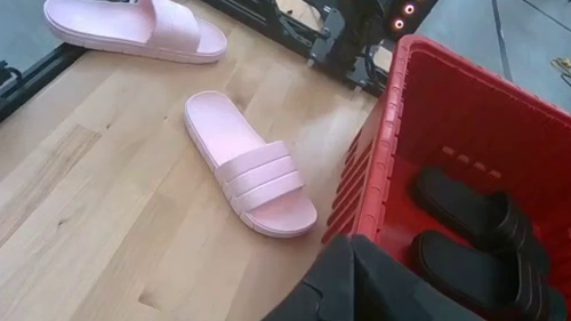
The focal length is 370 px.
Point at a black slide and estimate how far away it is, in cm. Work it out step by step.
Pixel: (485, 217)
Opposite edges: (413, 190), (537, 239)
Apparent size = √((537 - 413)² + (239 - 190)²) = 133 px
Real size ≈ 22.0 cm
Distance from the camera = focal length · real size / apparent size = 370 · 22.0 / 133 = 61.2 cm
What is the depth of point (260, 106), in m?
0.615
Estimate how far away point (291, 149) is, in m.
0.594
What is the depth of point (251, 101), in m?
0.614
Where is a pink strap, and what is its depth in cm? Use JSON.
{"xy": [176, 33], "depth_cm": 55.6}
